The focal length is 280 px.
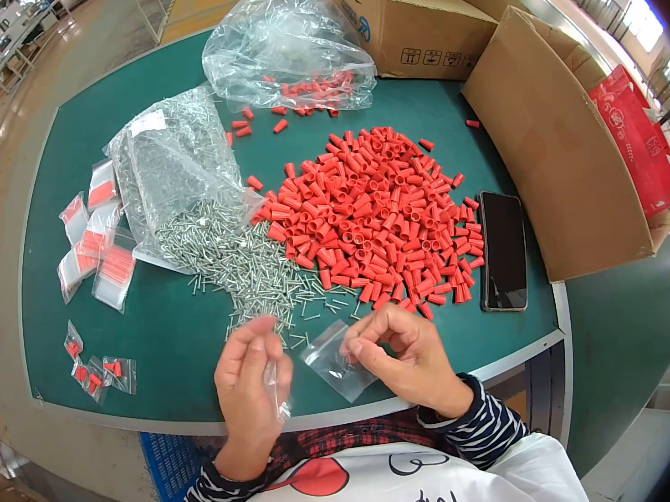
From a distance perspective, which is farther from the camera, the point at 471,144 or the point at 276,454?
the point at 471,144

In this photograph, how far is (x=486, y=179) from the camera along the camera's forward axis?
37.5 cm

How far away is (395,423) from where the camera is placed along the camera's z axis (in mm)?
328

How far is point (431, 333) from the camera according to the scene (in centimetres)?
21.9

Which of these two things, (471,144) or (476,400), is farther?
(471,144)

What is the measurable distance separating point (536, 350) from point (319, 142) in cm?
43.8

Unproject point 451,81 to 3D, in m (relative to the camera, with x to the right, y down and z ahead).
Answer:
(0.226, -0.308, 0.418)

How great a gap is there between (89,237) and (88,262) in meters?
0.04

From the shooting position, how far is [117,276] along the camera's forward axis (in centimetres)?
30.4

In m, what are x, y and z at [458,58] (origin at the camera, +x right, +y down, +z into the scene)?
(0.224, -0.322, 0.359)

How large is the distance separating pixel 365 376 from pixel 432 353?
0.07m

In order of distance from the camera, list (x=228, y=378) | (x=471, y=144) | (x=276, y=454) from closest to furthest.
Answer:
(x=228, y=378)
(x=276, y=454)
(x=471, y=144)

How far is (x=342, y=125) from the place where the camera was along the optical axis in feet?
1.27

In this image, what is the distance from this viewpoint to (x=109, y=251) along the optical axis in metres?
0.31

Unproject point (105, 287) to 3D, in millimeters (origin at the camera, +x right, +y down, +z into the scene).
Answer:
(-324, 53, 299)

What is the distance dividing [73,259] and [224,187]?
293 mm

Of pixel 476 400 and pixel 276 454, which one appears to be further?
pixel 276 454

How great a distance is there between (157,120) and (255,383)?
0.34m

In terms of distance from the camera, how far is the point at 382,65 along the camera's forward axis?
0.38 m

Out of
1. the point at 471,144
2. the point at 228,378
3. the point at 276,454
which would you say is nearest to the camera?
the point at 228,378

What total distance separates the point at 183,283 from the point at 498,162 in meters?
0.50

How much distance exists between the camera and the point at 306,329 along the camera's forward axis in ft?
1.03

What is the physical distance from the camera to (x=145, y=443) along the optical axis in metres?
0.61
